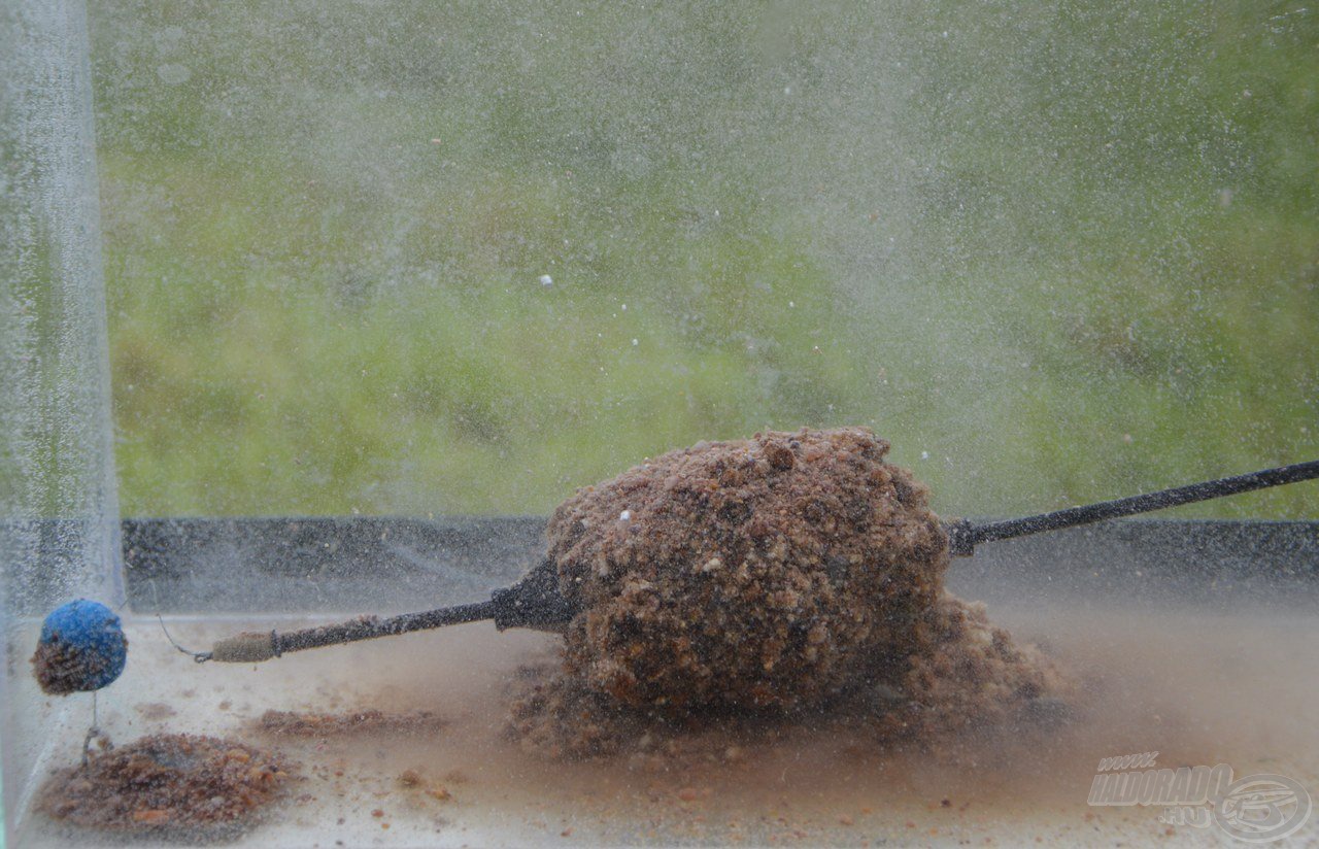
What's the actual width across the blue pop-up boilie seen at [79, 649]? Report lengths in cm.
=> Roughly 1.1 centimetres
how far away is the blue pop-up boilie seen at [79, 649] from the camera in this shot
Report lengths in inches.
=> Roughly 6.0 inches
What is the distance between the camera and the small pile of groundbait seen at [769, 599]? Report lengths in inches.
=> Roughly 6.0 inches
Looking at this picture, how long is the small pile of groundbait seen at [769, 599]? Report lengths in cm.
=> Roughly 6.7 centimetres
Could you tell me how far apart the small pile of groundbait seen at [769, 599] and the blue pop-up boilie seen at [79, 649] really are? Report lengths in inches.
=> Roughly 3.4 inches
